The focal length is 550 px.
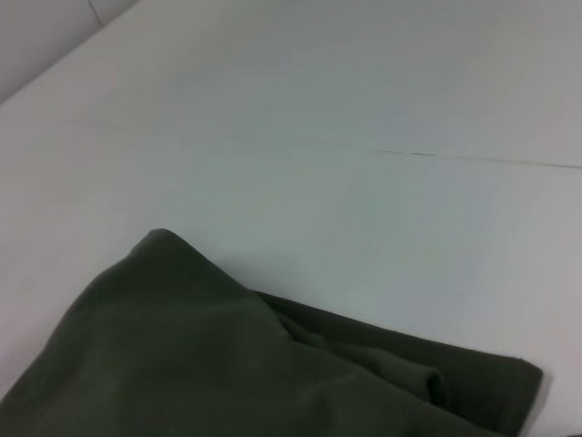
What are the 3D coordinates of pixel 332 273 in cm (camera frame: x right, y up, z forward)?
(2.1, -3.0, 31.7)

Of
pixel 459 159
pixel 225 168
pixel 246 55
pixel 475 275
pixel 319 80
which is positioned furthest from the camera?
pixel 246 55

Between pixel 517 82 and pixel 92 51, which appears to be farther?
pixel 92 51

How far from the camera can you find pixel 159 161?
19.15 inches

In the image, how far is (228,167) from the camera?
0.44 m

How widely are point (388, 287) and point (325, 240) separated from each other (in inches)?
2.33

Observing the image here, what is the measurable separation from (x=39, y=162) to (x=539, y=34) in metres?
0.48

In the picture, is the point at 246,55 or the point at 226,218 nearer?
the point at 226,218

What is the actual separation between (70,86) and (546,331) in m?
0.66

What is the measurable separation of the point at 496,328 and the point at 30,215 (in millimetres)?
405

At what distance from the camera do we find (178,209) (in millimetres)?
419

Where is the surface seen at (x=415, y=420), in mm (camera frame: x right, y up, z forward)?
(46, -78, 217)

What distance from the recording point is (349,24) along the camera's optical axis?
0.57 m

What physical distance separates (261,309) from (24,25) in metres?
0.68

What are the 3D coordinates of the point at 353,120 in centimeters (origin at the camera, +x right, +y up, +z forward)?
(4.5, 7.9, 43.4)

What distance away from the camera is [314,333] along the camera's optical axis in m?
0.28

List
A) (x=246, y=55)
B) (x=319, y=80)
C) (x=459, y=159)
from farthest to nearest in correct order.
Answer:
(x=246, y=55)
(x=319, y=80)
(x=459, y=159)

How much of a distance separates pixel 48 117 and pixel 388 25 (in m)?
0.41

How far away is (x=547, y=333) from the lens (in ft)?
0.81

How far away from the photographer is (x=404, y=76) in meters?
0.46

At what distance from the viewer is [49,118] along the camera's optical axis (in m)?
0.65

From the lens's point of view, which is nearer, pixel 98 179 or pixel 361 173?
pixel 361 173

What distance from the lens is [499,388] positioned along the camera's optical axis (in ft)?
0.76
